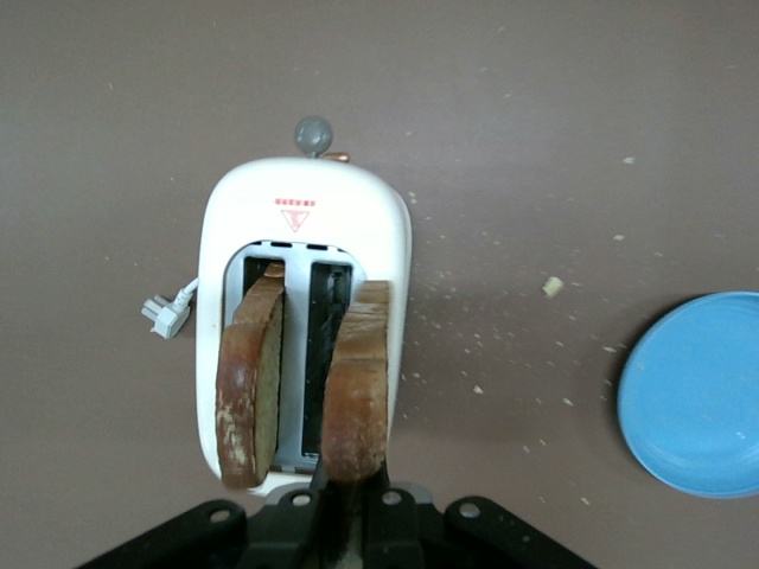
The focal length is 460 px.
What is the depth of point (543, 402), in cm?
44.9
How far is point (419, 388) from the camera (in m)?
0.451
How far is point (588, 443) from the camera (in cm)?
45.4
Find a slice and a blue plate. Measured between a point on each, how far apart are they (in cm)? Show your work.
Slice: pixel (252, 340), depth: about 22.7 cm
Blue plate: pixel (689, 388), depth: about 43.7 cm
Difference in the image plane: about 36.5 cm
Depth difference = 43.7 - 22.7 = 21.0 cm
Distance = sqrt(difference in the image plane^2 + depth difference^2) = sqrt(36.5^2 + 21.0^2) = 42.1 cm
